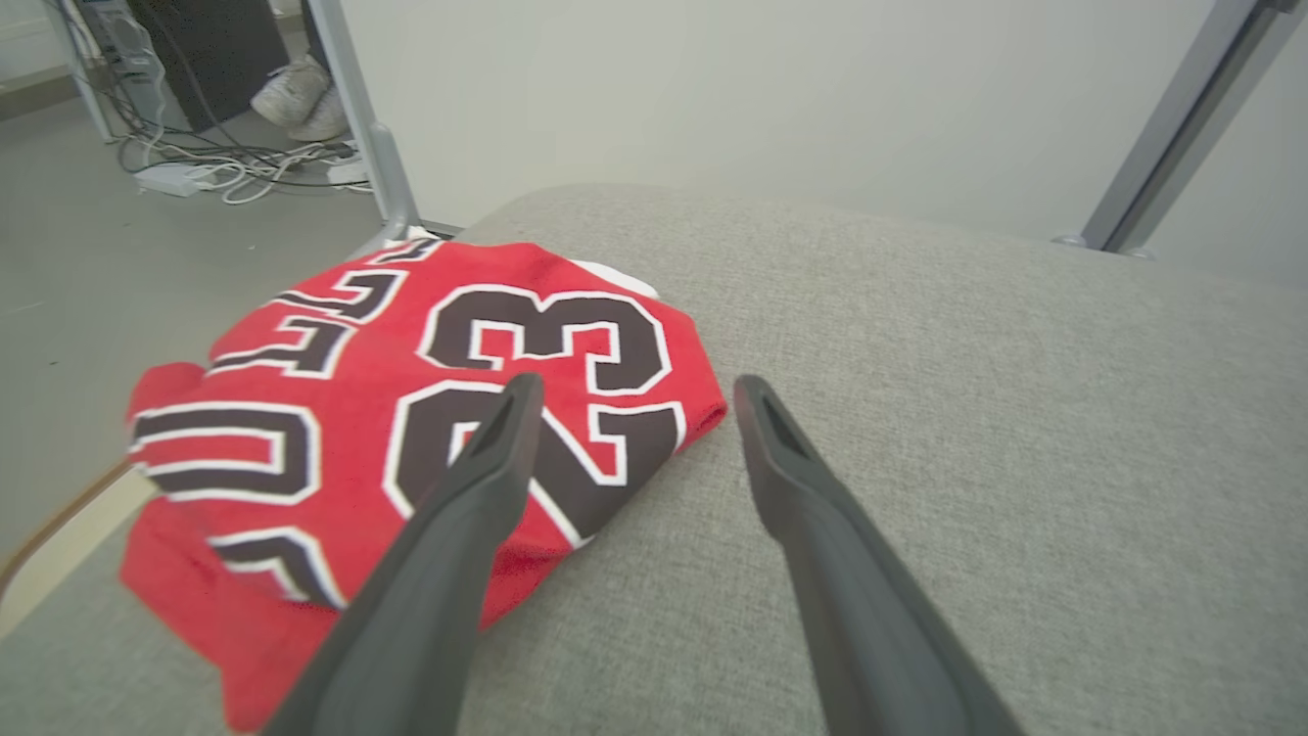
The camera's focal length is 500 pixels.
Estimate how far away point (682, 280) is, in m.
0.254
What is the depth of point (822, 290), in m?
0.245
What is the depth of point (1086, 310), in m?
0.235
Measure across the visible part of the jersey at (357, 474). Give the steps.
Real span ≈ 18.5 cm
Endpoints: (142, 599), (662, 299)
Span in pixels = √((662 − 142)² + (599 − 299)²) = 600 px
